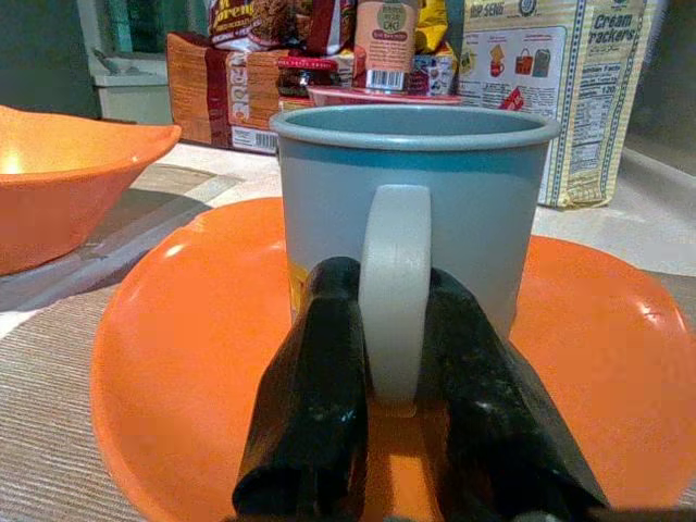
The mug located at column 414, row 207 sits 92 millimetres from the camera.
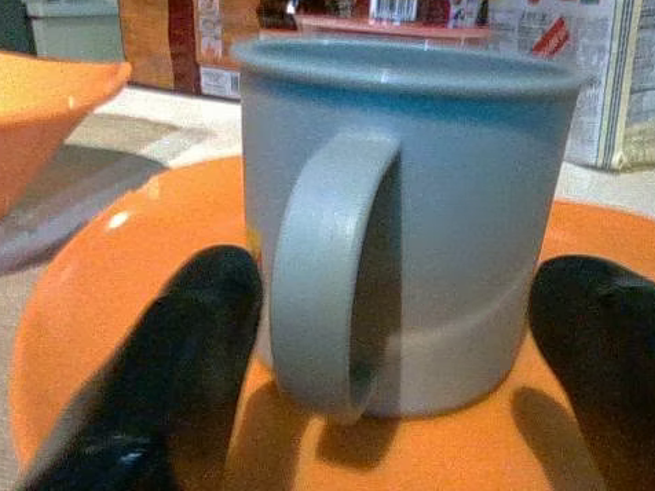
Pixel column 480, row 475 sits 111 millimetres from the camera.
